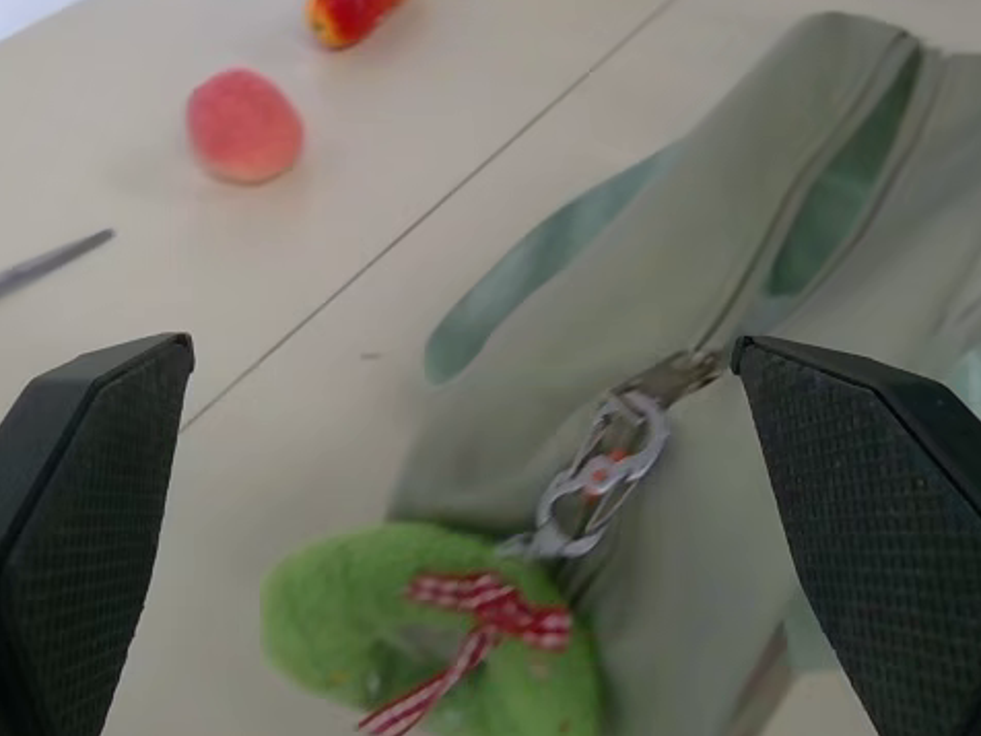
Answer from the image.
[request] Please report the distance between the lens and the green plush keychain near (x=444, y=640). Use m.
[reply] 0.157
